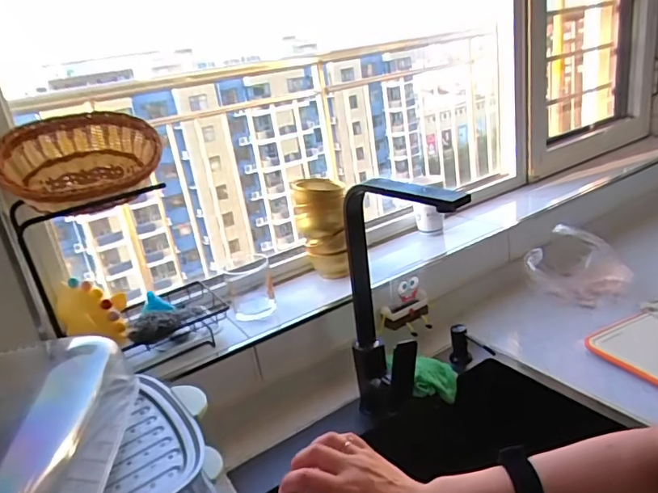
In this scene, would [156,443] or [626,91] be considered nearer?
[156,443]

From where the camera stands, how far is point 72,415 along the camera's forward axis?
542 millimetres

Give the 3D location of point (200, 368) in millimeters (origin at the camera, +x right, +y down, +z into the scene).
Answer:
(-183, 173, 715)

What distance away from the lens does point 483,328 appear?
89.6 centimetres

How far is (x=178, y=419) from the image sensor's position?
0.512 metres

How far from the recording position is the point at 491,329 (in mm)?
894

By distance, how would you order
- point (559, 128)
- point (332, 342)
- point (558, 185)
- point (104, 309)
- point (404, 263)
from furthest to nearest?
point (559, 128), point (558, 185), point (404, 263), point (332, 342), point (104, 309)

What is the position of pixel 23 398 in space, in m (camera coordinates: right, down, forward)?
(-0.313, 0.156, 0.517)

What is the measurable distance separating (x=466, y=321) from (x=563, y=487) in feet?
1.803

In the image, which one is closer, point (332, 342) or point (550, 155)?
point (332, 342)

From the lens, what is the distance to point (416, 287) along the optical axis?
0.849 meters

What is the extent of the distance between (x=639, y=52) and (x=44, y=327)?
4.302 feet

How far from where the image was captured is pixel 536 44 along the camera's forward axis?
1072 millimetres

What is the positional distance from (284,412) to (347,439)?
32.6 cm

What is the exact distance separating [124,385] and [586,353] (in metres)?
0.666

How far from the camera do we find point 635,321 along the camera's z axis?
0.795 metres

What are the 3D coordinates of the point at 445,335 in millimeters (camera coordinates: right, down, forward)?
(209, 160, 901)

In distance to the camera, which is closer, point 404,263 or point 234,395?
point 234,395

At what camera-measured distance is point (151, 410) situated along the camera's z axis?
541 mm

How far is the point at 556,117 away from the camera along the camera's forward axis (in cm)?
122.1

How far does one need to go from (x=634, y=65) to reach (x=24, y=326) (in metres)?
1.318

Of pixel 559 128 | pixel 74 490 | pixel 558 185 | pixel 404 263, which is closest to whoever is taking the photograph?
pixel 74 490

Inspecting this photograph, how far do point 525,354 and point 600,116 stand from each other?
0.758 m
